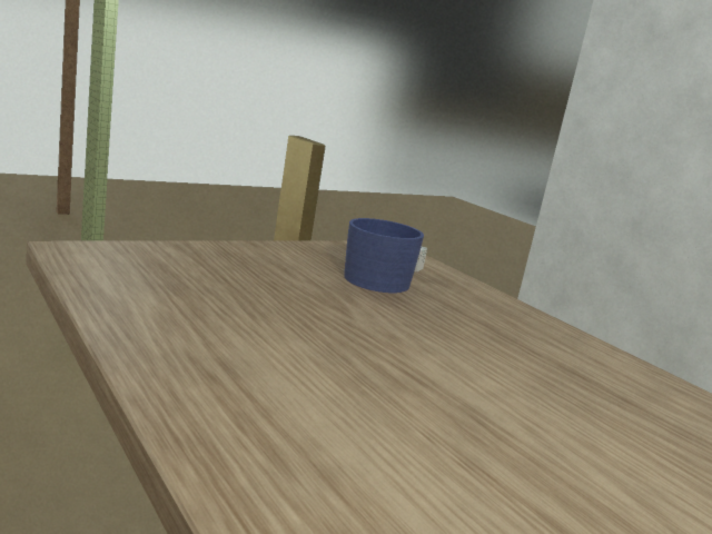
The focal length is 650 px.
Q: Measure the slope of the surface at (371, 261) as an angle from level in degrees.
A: 86°
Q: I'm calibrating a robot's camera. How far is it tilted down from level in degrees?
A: 16°
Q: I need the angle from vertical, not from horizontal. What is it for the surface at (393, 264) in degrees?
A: 4°
